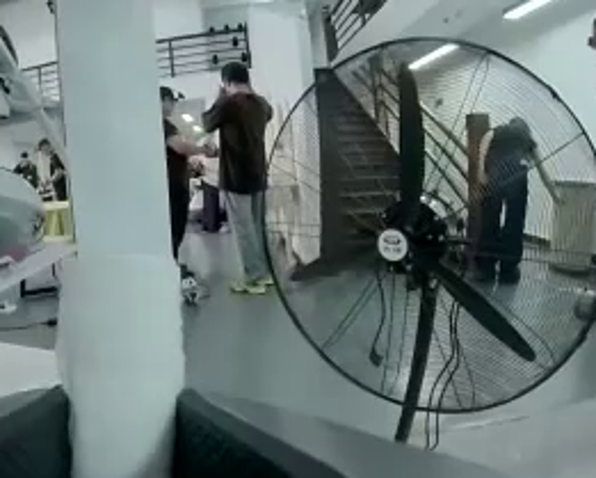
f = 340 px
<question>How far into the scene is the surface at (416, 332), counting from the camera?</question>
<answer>Around 88.6 centimeters</answer>
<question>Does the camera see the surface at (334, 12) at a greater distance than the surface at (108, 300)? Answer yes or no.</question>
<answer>Yes</answer>
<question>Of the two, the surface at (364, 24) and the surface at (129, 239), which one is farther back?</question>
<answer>The surface at (364, 24)</answer>
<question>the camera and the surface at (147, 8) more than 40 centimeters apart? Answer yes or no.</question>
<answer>Yes</answer>
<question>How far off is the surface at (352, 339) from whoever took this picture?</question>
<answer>Around 93.8 centimeters</answer>
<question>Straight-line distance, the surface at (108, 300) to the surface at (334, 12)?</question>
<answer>Around 646.4 centimeters</answer>
